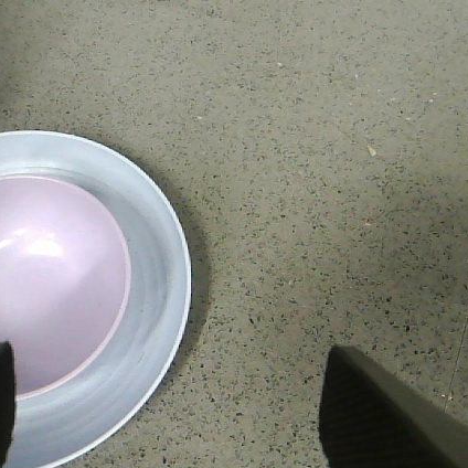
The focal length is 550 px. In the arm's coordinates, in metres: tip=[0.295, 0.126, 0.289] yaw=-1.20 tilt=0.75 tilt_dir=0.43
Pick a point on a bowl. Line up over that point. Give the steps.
Bowl: pixel (68, 414)
Going straight down, the gripper lands at: (188, 431)
Gap right in the picture ≈ -0.069 m
Gap up in the picture ≈ 0.008 m
Picture right, in the arm's axes = (cos(yaw), sin(yaw)) = (cos(-1.20), sin(-1.20)) = (0.362, -0.932)
Picture up, in the arm's axes = (-sin(yaw), cos(yaw)) = (0.932, 0.362)
Move = gap right × picture right + gap up × picture up = -0.069 × (0.362, -0.932) + 0.008 × (0.932, 0.362) = (-0.018, 0.067) m
New position = tip + move = (0.295, 0.126) + (-0.018, 0.067) = (0.277, 0.193) m
Length of the move = √((-0.018)² + 0.067²) = 0.069 m
Already lined up (within 0.02 m)? 0.069 ≥ 0.02, so no
